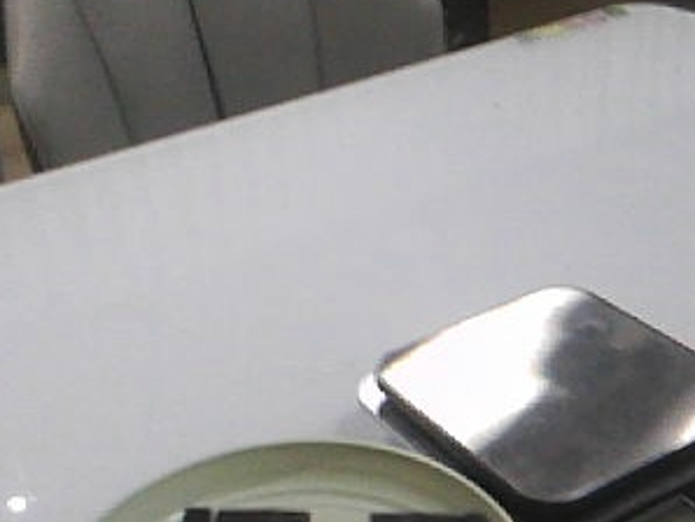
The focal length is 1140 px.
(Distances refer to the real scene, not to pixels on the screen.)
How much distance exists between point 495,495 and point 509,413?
0.153 feet

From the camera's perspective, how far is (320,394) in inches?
24.02

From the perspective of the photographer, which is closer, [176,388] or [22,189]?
[176,388]

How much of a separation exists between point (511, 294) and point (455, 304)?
0.114 ft

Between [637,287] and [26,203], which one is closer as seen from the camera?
[637,287]

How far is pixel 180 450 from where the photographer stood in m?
0.576

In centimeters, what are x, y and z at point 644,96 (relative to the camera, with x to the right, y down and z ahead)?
(24.7, -13.6, 96.3)

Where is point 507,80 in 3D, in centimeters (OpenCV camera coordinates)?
(14.1, -15.9, 102.3)

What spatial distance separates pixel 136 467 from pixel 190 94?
770 mm

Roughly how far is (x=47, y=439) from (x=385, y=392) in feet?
0.611

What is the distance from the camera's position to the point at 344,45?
1.288 metres

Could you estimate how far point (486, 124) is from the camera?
939 mm

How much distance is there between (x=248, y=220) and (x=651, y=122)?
1.095ft

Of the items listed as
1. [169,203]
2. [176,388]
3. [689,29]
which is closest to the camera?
[176,388]

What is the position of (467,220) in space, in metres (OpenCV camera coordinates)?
(0.082, -0.028, 0.785)

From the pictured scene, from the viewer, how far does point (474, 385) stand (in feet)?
1.767

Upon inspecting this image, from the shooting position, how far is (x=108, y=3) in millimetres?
1208

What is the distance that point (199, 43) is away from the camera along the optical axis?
1.284 m

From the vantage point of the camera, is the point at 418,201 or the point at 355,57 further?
the point at 355,57

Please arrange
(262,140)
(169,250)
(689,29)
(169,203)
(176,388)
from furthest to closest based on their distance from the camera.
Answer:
(689,29)
(262,140)
(169,203)
(169,250)
(176,388)

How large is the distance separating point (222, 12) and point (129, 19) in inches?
4.31

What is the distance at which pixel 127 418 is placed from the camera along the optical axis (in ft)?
1.985

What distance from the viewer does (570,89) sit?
0.993m
